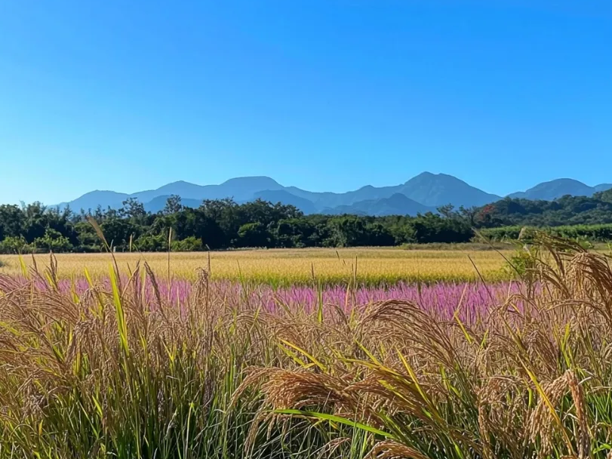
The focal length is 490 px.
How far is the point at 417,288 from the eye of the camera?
175 inches

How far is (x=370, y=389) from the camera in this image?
131 cm

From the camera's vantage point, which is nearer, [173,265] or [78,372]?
[78,372]

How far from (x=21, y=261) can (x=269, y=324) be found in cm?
153

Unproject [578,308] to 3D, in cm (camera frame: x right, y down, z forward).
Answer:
(107, 31, 189)

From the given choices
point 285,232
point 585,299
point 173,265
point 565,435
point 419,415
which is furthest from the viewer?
point 285,232

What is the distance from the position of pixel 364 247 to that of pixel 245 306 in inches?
1229

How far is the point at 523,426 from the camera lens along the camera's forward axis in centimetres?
147

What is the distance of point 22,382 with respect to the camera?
2.07 metres

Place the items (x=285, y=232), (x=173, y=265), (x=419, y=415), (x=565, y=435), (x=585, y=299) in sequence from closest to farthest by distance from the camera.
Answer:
(x=565, y=435) → (x=419, y=415) → (x=585, y=299) → (x=173, y=265) → (x=285, y=232)

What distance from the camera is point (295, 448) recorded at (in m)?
2.10

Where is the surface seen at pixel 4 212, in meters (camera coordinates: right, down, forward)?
(-35.17, -1.97, 57.21)

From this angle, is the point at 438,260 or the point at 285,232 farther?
the point at 285,232

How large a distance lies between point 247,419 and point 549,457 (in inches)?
47.0

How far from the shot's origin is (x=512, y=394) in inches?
73.6

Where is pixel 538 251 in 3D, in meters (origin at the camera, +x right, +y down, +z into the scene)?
(1.15, 0.11, 2.38)

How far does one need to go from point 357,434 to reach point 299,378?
1.50ft

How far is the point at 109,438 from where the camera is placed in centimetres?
192

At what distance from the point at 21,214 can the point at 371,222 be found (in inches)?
1635

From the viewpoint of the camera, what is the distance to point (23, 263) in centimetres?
293

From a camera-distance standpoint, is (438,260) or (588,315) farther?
(438,260)

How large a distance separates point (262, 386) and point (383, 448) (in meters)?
0.86

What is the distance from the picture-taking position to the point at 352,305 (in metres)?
2.88
